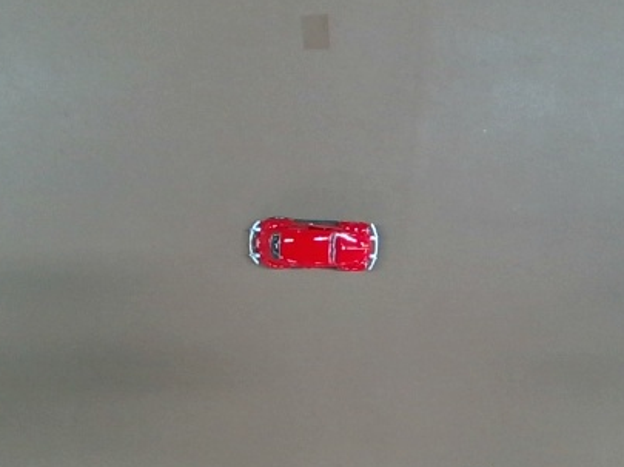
Q: Please tell me the depth of the spot at pixel column 560, row 282 as seen from the camera. Give it in cm. Round it.
A: roughly 57 centimeters
Q: Tell me the distance between the camera and the spot at pixel column 104, row 316. Give it in cm. Round it.
A: roughly 57 centimeters
Q: Give the depth of the toy near column 313, row 245 relative to the camera. Give it in cm. Round it.
A: roughly 54 centimeters
Q: If I drew a straight line from the spot at pixel column 318, row 161 to the spot at pixel column 104, row 316, how long would it be? Give it in cm. Round it.
A: roughly 25 centimeters
Q: Guess how far the spot at pixel column 131, row 319 is from the lens. Give it in cm. Round it.
A: roughly 57 centimeters
